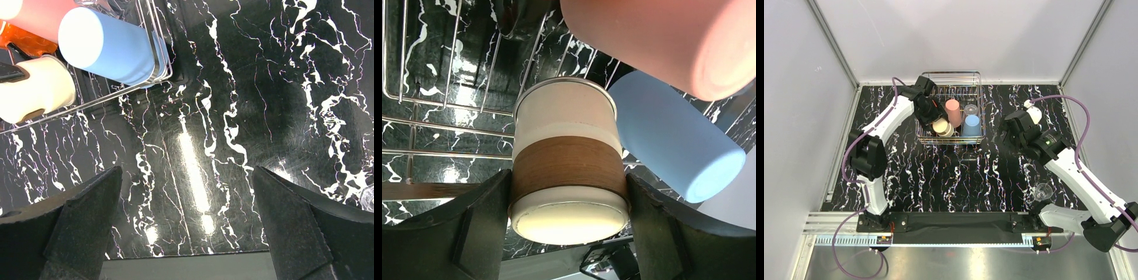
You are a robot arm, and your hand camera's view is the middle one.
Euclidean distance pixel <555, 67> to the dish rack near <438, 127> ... 12.9 centimeters
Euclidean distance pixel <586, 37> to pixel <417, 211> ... 27.5 centimeters
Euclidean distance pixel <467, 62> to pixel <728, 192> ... 73.7 centimeters
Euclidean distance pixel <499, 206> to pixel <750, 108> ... 54.5 centimeters
